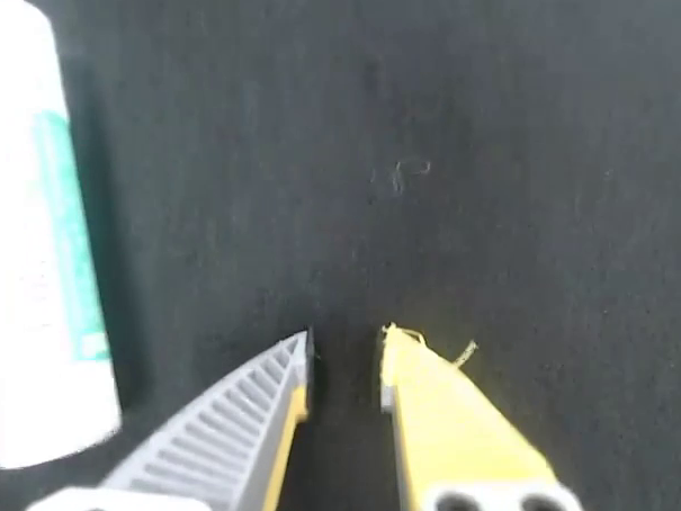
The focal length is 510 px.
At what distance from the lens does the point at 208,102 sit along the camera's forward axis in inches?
6.29

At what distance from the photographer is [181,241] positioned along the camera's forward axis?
0.155m

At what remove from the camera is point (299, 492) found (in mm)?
158

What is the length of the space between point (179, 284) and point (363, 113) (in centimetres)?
7.9

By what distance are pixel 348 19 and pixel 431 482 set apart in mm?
141

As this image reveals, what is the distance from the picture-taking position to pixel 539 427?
0.165 metres

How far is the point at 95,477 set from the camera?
0.481 feet

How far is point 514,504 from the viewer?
0.247 ft

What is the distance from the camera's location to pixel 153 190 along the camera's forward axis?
0.155 metres

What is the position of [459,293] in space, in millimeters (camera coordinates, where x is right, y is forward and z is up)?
(38, 165, -12)

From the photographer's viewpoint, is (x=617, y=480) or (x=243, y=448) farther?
(x=617, y=480)

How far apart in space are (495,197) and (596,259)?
0.039 meters

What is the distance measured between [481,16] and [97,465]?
0.600 feet

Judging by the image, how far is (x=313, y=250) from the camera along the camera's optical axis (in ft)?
0.529

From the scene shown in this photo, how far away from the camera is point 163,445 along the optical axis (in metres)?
0.094

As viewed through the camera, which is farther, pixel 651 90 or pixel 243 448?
pixel 651 90

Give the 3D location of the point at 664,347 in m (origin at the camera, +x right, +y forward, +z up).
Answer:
(0.106, 0.170, -0.030)

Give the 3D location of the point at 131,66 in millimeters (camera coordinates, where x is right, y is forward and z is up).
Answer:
(-65, 158, 58)

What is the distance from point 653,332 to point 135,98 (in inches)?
7.15

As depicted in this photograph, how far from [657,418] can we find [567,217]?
0.071 meters

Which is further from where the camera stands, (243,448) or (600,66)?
(600,66)
